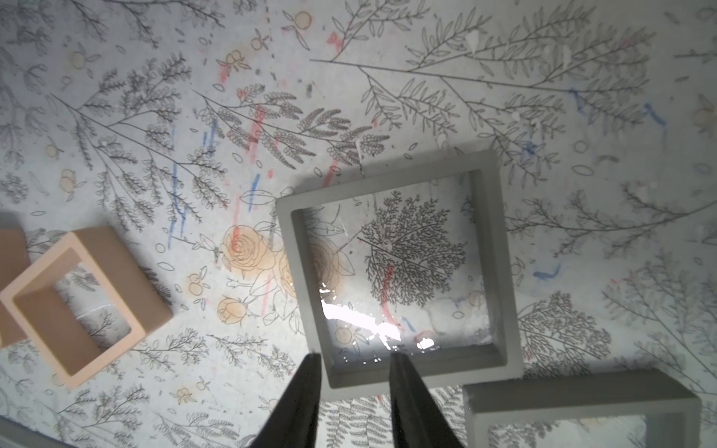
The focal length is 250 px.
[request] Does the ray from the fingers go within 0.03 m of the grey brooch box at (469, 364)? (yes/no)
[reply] no
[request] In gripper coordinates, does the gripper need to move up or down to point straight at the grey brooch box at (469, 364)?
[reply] down
